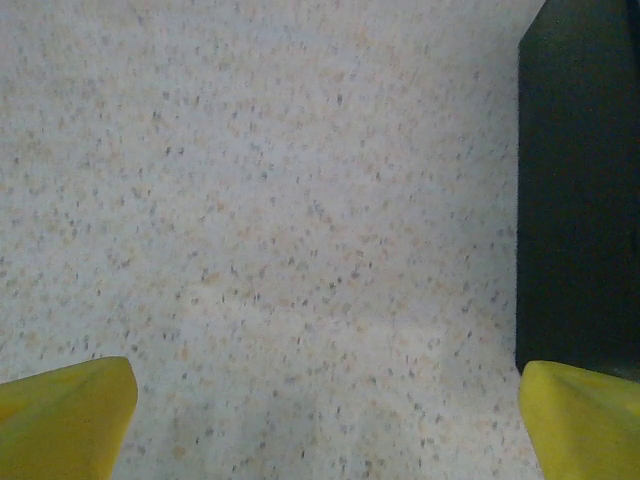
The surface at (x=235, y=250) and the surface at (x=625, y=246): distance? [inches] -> 5.8
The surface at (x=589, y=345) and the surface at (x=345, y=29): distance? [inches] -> 9.0
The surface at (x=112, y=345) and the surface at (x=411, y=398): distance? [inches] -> 4.9
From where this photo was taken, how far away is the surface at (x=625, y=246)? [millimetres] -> 120
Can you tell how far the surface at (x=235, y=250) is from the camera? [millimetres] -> 182
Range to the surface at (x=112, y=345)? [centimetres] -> 15.9
